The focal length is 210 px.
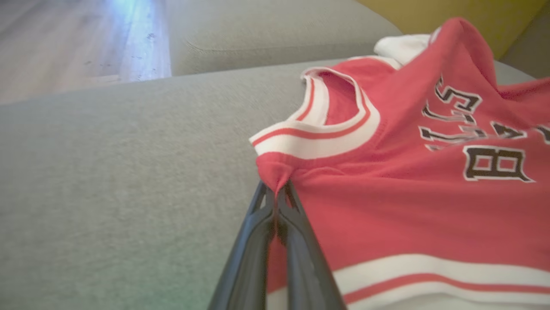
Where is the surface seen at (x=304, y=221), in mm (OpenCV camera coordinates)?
(11, 21, 78)

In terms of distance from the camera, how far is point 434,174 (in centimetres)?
13.2

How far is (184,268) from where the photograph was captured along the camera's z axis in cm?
10.1

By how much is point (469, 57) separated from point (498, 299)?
23.4 cm

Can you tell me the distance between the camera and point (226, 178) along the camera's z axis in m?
0.135

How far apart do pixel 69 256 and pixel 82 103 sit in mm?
155

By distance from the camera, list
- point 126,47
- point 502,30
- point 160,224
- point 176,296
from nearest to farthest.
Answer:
point 176,296
point 160,224
point 502,30
point 126,47

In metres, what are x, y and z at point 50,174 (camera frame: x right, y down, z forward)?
(-0.146, 0.006, 0.129)

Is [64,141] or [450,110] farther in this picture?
[450,110]

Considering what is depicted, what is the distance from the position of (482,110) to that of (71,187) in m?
0.352

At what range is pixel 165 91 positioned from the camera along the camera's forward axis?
0.206m

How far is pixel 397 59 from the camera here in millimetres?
253

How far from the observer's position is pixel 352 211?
12.0 centimetres

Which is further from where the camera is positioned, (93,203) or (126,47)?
(126,47)

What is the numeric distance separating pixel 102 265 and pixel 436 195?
18.4cm

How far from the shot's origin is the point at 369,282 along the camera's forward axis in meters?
0.097

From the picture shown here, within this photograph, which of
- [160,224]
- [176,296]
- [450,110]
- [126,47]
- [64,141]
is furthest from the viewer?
[126,47]

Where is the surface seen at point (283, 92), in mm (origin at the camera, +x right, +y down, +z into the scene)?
(9, -72, 211)

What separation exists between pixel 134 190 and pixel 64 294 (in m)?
0.057

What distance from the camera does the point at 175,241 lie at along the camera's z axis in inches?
4.25

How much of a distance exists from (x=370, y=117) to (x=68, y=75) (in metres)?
1.230

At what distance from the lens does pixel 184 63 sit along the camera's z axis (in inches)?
15.52

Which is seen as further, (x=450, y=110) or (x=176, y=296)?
(x=450, y=110)
